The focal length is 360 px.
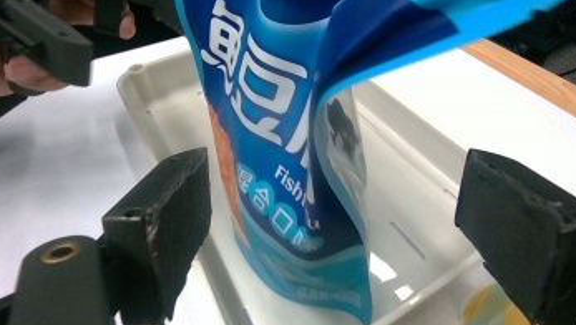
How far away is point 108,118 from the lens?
1.214 feet

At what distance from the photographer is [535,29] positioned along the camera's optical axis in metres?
1.446

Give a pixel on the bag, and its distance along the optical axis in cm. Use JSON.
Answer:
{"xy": [296, 123], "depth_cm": 13.0}

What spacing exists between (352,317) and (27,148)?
1.090ft

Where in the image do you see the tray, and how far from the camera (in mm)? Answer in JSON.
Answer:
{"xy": [410, 231], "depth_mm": 258}

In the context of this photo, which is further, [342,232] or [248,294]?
[248,294]

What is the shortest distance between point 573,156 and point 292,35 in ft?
1.009

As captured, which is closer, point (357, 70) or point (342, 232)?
point (357, 70)

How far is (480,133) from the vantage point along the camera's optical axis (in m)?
0.325

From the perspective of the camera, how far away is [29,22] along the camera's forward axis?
0.509 ft

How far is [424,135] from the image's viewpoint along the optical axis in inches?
11.43

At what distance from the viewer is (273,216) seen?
6.22 inches

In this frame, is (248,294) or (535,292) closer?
(535,292)

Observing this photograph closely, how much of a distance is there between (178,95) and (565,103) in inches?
16.28

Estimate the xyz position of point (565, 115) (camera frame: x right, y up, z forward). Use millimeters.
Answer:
(265, 45, 334)

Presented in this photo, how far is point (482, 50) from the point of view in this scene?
1.481ft

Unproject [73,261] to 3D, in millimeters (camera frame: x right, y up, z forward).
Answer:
(-36, -17, 62)

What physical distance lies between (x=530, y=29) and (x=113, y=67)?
5.400 feet

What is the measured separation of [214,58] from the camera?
0.526 ft
